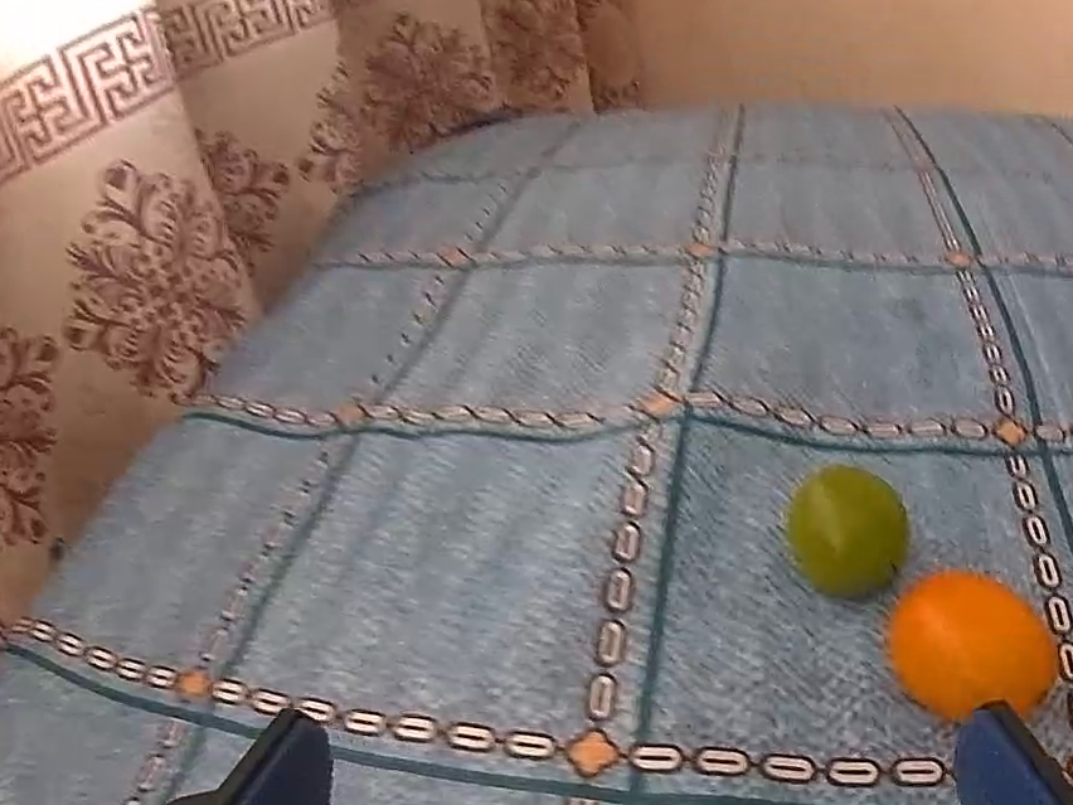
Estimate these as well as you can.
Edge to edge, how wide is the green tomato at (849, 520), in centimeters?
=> 3.4
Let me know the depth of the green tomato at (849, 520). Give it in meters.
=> 0.197
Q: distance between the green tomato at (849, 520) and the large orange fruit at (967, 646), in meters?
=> 0.048
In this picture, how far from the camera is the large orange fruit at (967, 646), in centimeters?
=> 16.4
